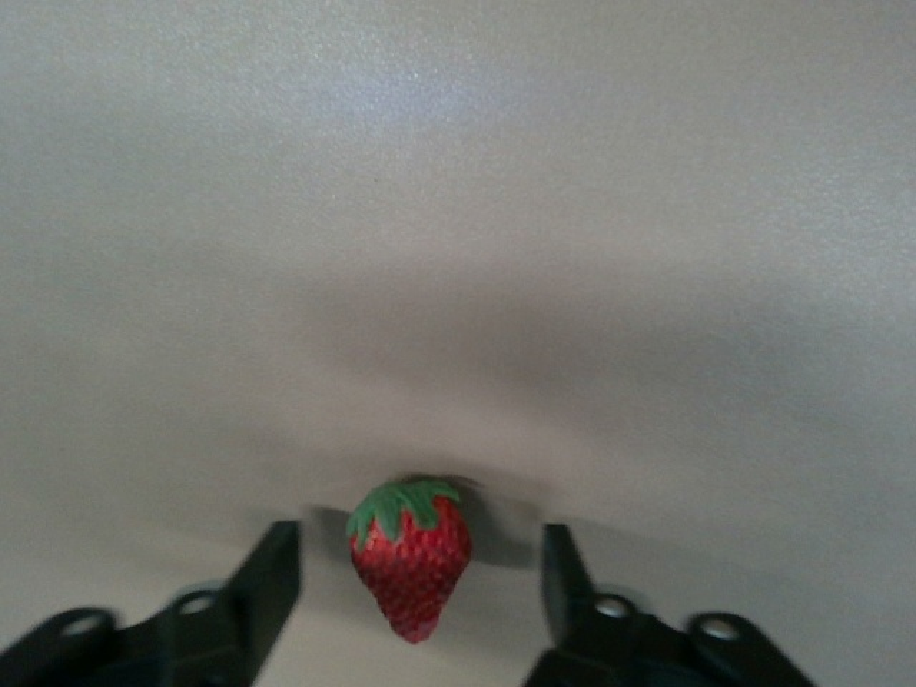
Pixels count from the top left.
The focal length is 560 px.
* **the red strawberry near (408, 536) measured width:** 2.8 cm
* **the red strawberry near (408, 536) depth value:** 13.3 cm
